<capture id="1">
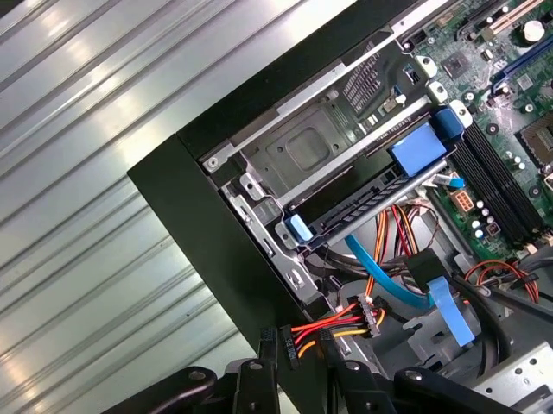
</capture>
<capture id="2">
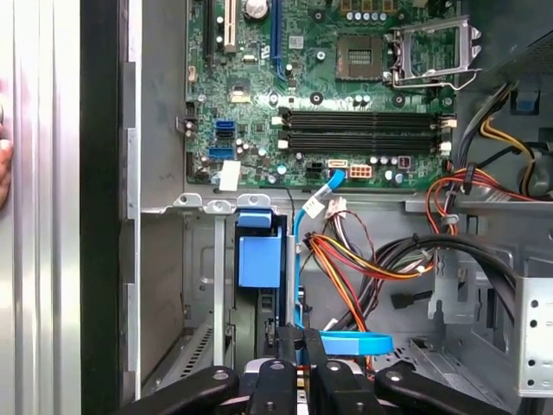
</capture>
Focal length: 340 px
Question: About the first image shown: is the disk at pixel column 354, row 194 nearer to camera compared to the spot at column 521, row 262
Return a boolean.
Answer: true

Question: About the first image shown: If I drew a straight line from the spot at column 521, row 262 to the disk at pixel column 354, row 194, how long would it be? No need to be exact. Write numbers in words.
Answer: twenty-five centimetres

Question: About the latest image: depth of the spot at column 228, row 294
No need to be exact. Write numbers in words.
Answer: nineteen centimetres

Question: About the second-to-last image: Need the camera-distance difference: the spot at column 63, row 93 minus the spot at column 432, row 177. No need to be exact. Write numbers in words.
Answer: eight centimetres

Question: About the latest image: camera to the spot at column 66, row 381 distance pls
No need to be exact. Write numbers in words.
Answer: thirty-five centimetres

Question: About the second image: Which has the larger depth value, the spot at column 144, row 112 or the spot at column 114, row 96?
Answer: the spot at column 144, row 112

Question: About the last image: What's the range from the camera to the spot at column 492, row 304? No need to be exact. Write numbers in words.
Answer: thirty-two centimetres

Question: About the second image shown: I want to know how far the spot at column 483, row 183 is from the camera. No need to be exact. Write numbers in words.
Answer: twenty-eight centimetres

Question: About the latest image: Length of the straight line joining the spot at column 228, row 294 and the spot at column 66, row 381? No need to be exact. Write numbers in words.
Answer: twenty-nine centimetres

